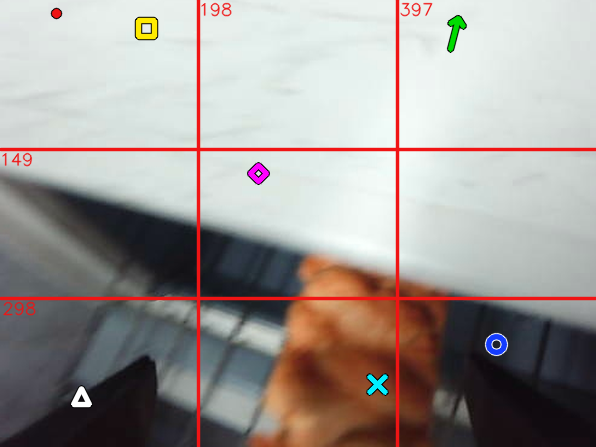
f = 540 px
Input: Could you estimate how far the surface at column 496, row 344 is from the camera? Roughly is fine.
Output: 10 inches
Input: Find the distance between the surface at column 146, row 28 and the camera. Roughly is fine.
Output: 5 inches
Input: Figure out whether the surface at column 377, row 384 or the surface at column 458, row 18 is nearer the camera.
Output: the surface at column 458, row 18
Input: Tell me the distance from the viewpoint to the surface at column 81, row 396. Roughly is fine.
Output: 4 inches
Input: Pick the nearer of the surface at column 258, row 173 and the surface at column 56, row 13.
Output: the surface at column 258, row 173
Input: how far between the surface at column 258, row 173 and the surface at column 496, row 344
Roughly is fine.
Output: 7 inches
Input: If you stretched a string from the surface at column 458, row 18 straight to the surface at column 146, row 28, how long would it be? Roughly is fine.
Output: 3 inches
